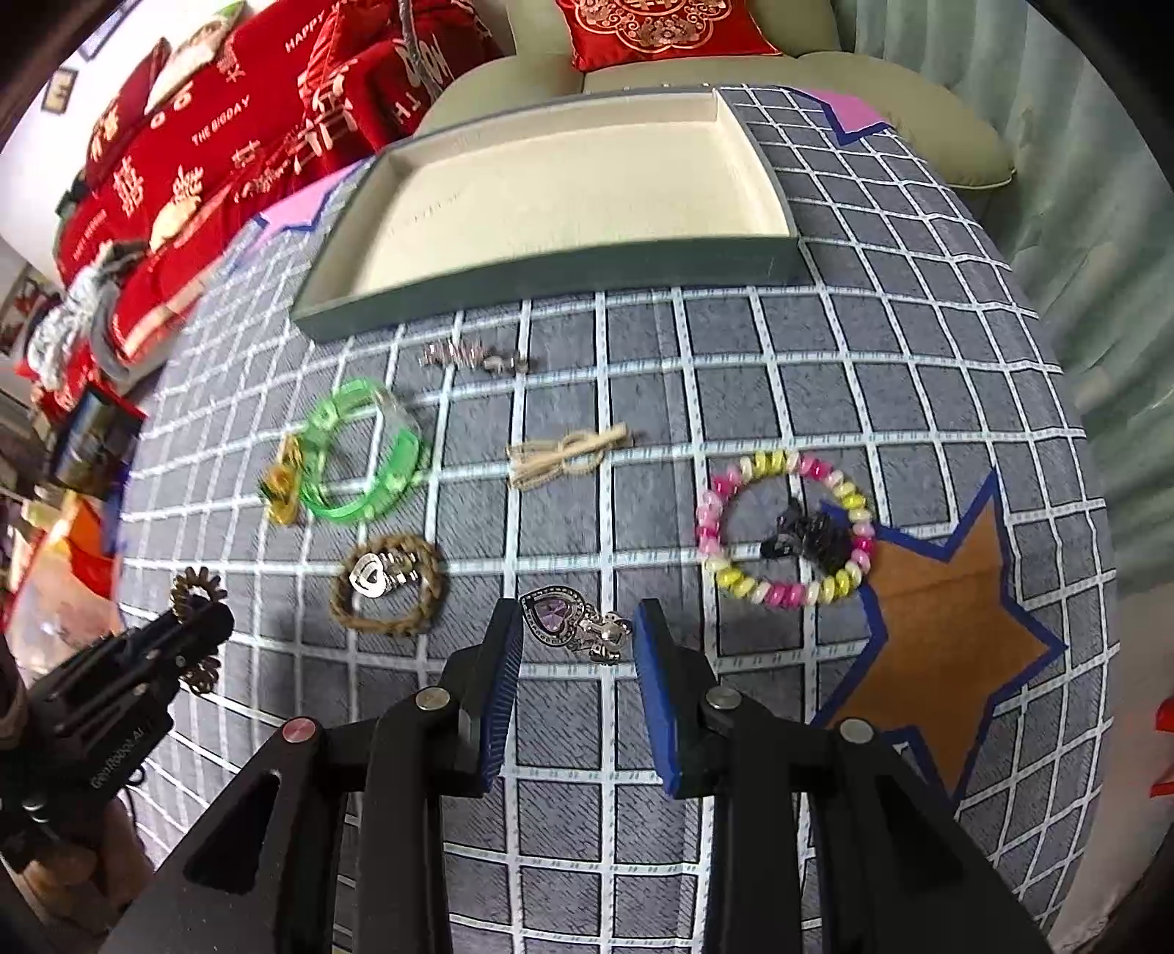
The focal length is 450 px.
Prompt: A vertical line sweeps across the photo from right to left. Which does it reach last, the orange star or the silver charm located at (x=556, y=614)? Format: JSON
Response: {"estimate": "the silver charm"}

Prompt: Pushing the orange star away from the silver charm: right or left, camera view? Format: JSON
Response: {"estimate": "right"}

